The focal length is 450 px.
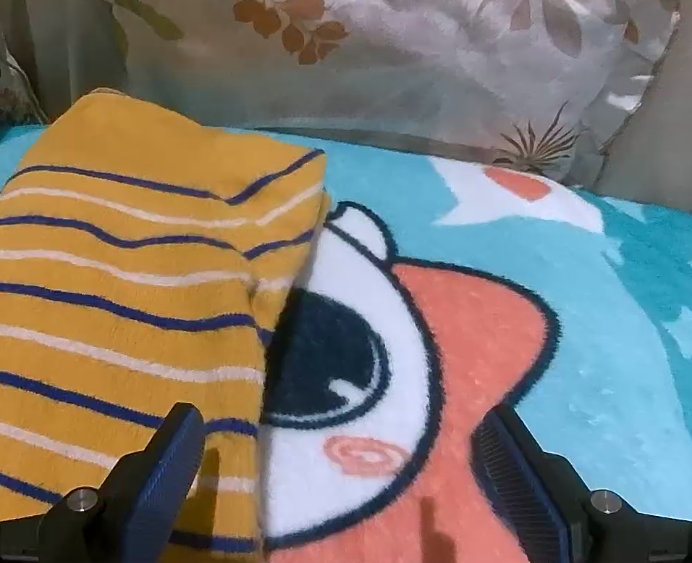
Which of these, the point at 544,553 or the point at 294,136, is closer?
the point at 544,553

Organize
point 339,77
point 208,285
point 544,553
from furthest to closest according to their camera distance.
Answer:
1. point 339,77
2. point 208,285
3. point 544,553

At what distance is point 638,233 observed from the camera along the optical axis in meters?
0.344

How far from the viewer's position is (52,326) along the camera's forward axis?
158 mm

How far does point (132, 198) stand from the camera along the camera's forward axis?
0.696ft

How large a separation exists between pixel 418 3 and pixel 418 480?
0.293 meters

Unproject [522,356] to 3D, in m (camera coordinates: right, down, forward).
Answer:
(0.103, 0.043, 0.241)

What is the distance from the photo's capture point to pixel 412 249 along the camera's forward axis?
29.0cm

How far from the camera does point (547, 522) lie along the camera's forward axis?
71 millimetres

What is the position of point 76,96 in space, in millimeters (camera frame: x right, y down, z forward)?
(-289, -200, 385)

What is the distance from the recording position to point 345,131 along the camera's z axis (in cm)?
35.3

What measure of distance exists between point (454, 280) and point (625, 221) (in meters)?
0.214

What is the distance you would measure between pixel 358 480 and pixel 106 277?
14.5 cm

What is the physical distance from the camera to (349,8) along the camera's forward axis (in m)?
0.265

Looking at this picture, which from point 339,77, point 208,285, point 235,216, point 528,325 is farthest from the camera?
point 339,77

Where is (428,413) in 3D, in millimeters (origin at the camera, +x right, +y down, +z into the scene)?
(42, 66, 214)

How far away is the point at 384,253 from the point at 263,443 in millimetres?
143

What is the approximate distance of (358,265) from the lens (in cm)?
27.5

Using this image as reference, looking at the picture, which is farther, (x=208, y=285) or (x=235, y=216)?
(x=235, y=216)

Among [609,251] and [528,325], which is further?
[609,251]

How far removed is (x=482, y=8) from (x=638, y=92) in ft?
0.525

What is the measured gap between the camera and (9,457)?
0.413ft

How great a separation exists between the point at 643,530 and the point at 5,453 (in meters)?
0.200
